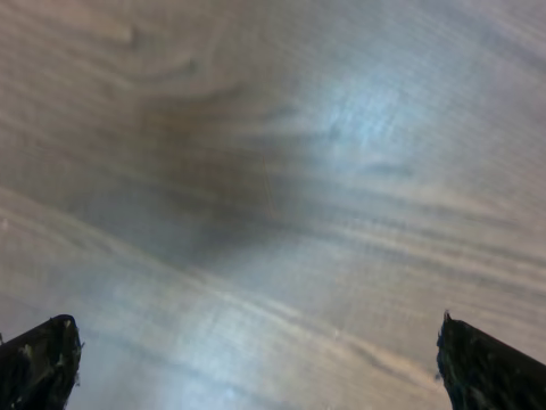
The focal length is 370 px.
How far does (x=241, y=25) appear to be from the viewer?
0.209m

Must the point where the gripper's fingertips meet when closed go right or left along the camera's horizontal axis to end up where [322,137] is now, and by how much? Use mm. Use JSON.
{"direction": "right", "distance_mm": 33}

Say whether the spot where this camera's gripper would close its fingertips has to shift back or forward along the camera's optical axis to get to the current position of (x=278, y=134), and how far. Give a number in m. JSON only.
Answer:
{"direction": "forward", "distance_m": 0.130}

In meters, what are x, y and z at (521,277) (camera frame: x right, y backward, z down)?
(0.169, -0.253, 0.049)

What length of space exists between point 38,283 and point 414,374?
273 mm

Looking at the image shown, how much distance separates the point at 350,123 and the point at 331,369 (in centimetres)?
17.3

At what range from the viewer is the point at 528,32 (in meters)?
0.215

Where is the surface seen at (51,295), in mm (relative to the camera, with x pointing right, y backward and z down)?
(-151, -247, 62)

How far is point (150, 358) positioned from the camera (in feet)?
0.856

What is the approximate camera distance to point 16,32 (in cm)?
20.6

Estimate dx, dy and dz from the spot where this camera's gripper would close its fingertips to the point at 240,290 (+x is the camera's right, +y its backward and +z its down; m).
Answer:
(-0.019, -0.155, 0.024)

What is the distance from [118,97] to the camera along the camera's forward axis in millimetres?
217

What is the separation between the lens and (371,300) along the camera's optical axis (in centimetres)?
25.4

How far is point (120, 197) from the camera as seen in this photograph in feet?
0.759

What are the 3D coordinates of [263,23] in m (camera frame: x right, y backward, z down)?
(-0.006, -0.209, -0.103)

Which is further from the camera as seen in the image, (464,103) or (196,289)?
(196,289)

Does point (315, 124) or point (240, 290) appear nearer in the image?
point (315, 124)

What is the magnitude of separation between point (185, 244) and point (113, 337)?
89 millimetres

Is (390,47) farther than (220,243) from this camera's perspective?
No

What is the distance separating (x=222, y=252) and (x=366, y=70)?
14.3 centimetres

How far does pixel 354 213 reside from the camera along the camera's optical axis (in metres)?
0.238

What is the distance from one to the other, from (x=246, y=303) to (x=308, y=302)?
4.3 cm

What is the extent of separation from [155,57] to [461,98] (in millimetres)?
182

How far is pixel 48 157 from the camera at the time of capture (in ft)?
0.735

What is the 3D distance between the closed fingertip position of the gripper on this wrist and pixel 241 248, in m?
0.148
